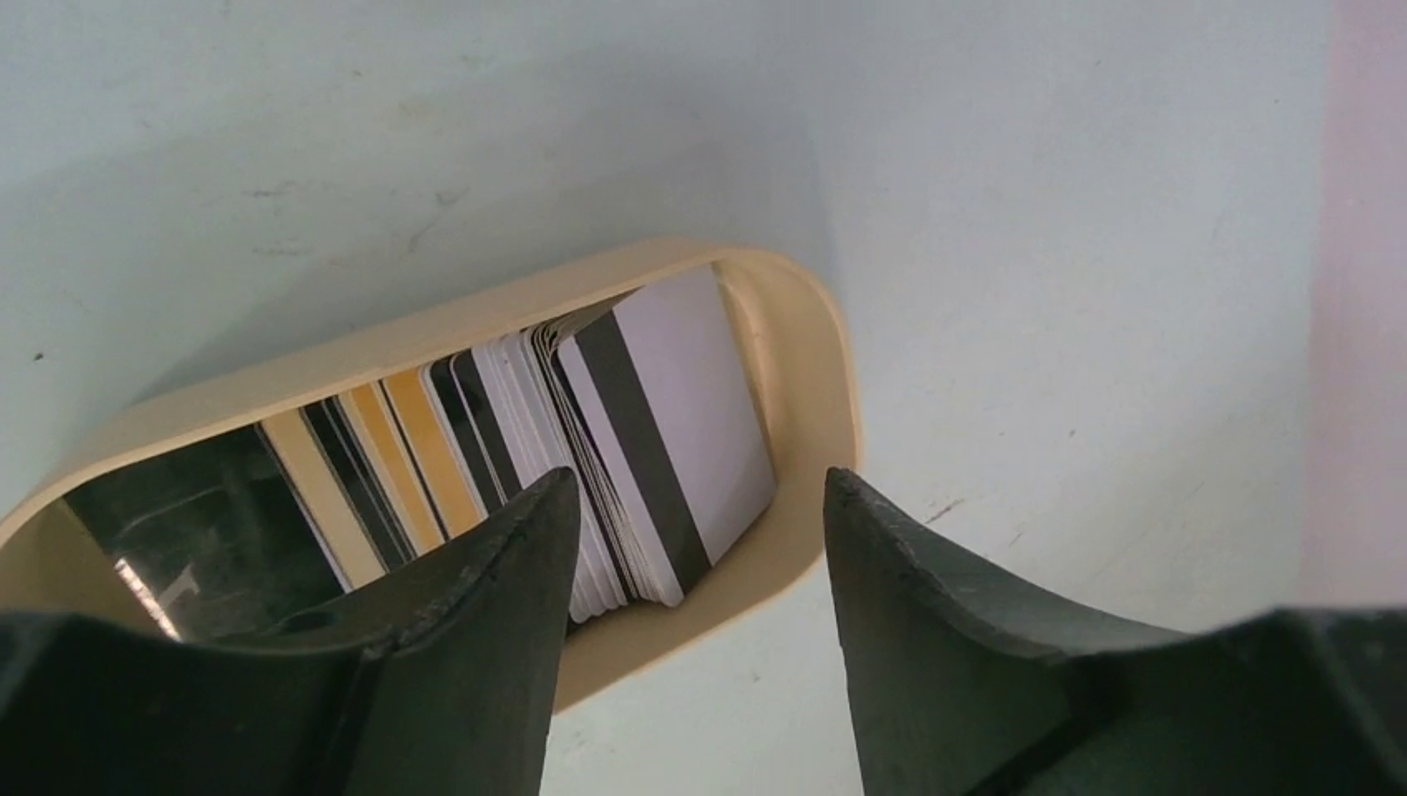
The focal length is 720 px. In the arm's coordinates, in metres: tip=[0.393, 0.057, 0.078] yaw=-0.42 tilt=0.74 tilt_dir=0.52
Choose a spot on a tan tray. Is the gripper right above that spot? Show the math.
Tan tray: pixel (55, 572)
Spot straight below the gripper: (626, 429)
Gap right in the image ≈ -0.118 m
Gap up in the image ≈ -0.011 m
Image right, in the arm's axes = (cos(yaw), sin(yaw)) = (cos(-0.42), sin(-0.42)) = (0.913, -0.408)
Image up, in the arm's axes = (-sin(yaw), cos(yaw)) = (0.408, 0.913)
Move = gap right × image right + gap up × image up = -0.118 × (0.913, -0.408) + (-0.011) × (0.408, 0.913) = (-0.112, 0.038) m
Target = tip + move = (0.393, 0.057) + (-0.112, 0.038) = (0.281, 0.095) m
Length of the move = √((-0.112)² + 0.038²) = 0.118 m
Lined up (within 0.02 m)? 0.118 ≥ 0.02, so no
